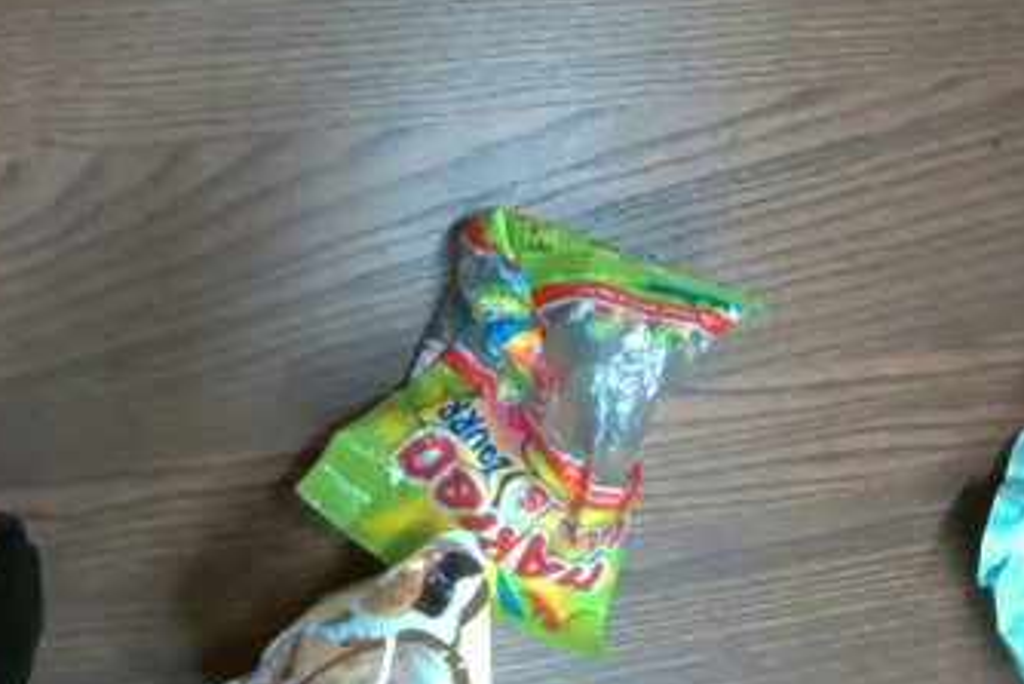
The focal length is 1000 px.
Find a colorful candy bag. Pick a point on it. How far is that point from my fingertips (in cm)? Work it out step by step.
Where the fingertips would meet: at (541, 573), depth: about 9.5 cm
Colorful candy bag: at (495, 452), depth: about 36.8 cm
Ahead = object depth - fingertip depth = 36.8 - 9.5 = 27.3 cm
Right of the fingertips: about -2.0 cm
Down from the fingertips: about 5.2 cm
Total distance = sqrt(ahead^2 + right^2 + down^2) = sqrt(27.3^2 + (-2.0)^2 + 5.2^2) = 27.9 cm
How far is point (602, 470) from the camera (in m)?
0.368
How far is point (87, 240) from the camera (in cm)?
38.0
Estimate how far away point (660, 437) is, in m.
0.420
